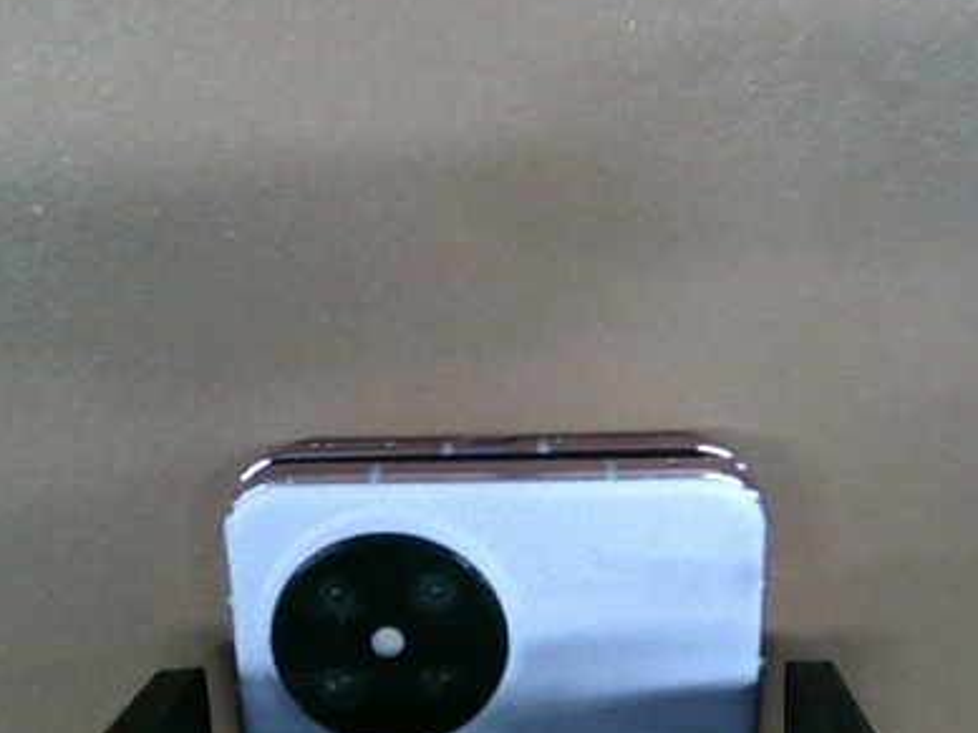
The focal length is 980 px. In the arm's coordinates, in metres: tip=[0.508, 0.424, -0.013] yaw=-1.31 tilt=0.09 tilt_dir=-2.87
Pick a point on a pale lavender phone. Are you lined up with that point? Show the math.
Pale lavender phone: pixel (500, 648)
Going straight down, the gripper lands at: (499, 681)
Error right in the image: about 0.002 m
Error up in the image: about 0.021 m
Image right, in the arm's axes = (cos(yaw), sin(yaw)) = (cos(-1.31), sin(-1.31)) = (0.258, -0.966)
Image up, in the arm's axes = (-sin(yaw), cos(yaw)) = (0.966, 0.258)
Move = error right * image right + error up * image up = 0.002 * (0.258, -0.966) + 0.021 * (0.966, 0.258) = (0.021, 0.003) m
New position = tip + move = (0.508, 0.424) + (0.021, 0.003) = (0.529, 0.427) m
Distance to move = sqrt(0.021^2 + 0.003^2) = 0.021 m
Lined up (within 0.02 m)? 0.021 >= 0.02, so no
